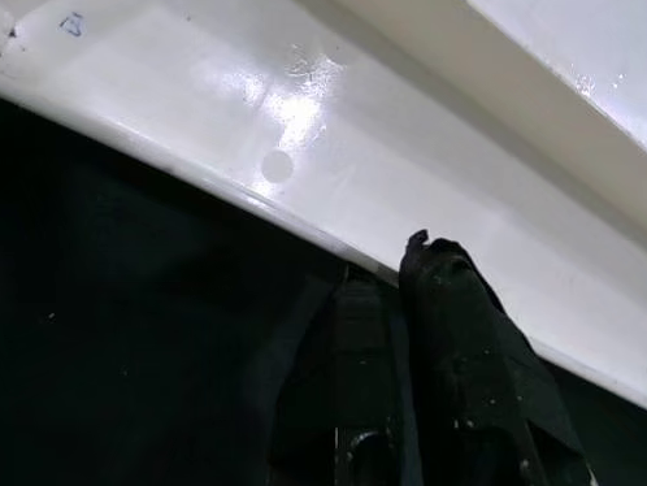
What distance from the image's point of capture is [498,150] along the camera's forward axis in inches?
6.31

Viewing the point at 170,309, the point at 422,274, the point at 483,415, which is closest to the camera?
the point at 483,415

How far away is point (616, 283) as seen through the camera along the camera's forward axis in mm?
184

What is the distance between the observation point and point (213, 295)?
125 mm

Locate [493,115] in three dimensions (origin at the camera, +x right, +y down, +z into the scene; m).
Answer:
(0.053, -0.040, 0.159)

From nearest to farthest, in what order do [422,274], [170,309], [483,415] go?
[483,415], [422,274], [170,309]

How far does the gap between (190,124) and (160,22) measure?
0.024 meters

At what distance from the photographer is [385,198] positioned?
143 mm

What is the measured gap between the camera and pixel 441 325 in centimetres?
7.3

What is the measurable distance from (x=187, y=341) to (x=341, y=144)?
0.062m

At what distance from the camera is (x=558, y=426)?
0.205 feet

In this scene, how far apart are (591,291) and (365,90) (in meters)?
0.108

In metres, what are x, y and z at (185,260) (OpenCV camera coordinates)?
(-0.032, 0.004, 0.123)

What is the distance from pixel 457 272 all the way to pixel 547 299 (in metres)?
0.102

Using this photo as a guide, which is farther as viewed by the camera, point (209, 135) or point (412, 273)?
point (209, 135)

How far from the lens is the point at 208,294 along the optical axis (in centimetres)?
12.5

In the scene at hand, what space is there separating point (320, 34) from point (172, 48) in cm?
3.8

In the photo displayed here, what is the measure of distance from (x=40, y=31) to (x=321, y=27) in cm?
6.5

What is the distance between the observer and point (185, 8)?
0.121 meters

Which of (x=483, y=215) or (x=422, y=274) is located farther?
(x=483, y=215)

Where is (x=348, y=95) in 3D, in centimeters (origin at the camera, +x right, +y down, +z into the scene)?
(0.7, -3.9, 13.7)

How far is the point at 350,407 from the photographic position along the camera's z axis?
0.065 m

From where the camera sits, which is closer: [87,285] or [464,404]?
[464,404]
